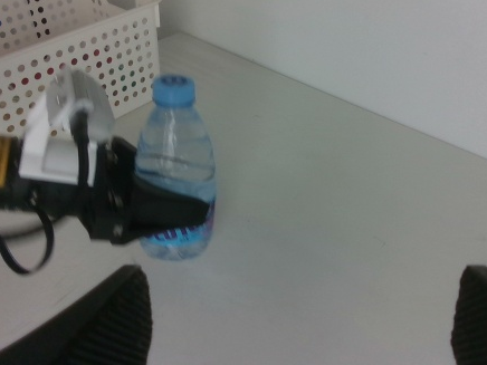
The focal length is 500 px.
How far ahead of the fingertips, along the approach axis, is the bottle located at (178,154)?
1. 29 cm
2. 58 cm
1

Where's the bottle located at (178,154) relative to the claw, left or right?
1. left
2. right
1

